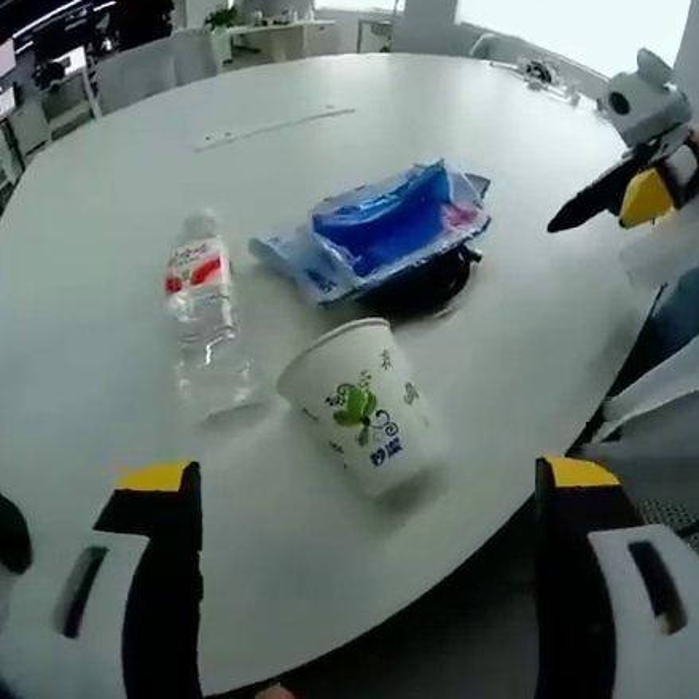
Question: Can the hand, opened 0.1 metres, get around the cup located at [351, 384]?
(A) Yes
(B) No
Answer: A

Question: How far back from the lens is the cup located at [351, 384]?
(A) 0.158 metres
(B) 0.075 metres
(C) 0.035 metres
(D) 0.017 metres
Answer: A

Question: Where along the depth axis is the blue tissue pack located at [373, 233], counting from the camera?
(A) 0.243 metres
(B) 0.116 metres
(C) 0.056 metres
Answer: A

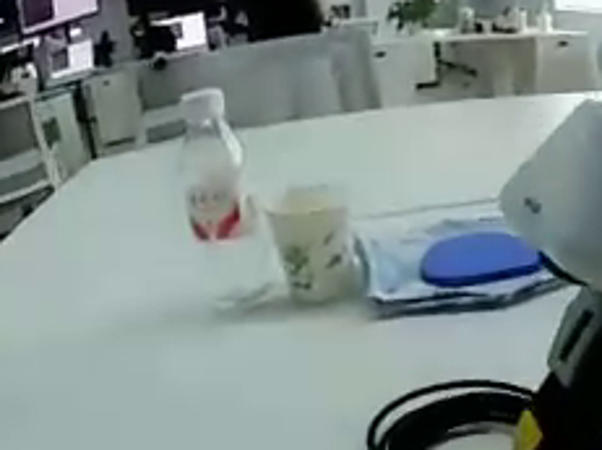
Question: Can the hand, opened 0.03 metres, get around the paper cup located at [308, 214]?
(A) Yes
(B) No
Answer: B

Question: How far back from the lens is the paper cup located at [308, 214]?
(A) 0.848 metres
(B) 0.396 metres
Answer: B

